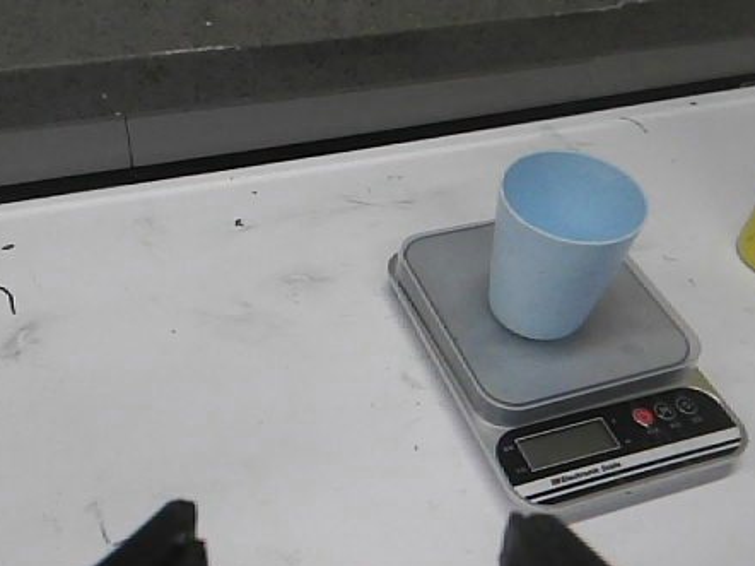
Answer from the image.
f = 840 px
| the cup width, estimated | 6.9 centimetres |
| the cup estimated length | 10.0 centimetres |
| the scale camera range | 45.8 centimetres |
